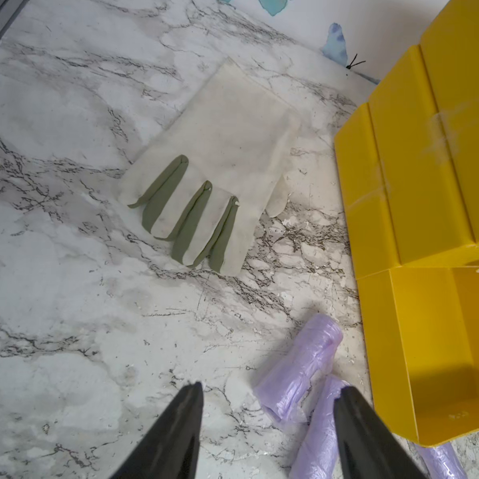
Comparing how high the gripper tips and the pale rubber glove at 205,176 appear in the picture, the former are lower.
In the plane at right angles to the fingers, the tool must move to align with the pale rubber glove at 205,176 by 69 mm to the left and 14 mm up.
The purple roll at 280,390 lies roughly 169 mm from the fingertips.
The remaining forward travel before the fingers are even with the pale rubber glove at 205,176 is 243 mm.
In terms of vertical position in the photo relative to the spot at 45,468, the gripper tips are further up.
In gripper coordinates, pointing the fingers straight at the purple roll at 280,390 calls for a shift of 12 mm to the right and 135 mm down.
